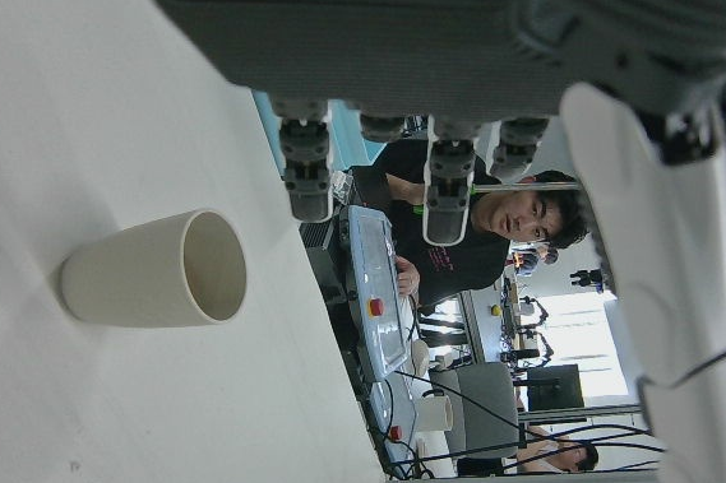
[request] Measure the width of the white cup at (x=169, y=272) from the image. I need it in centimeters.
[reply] Approximately 6.8 centimeters.
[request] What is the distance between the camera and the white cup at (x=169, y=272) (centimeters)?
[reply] That's 35.6 centimeters.
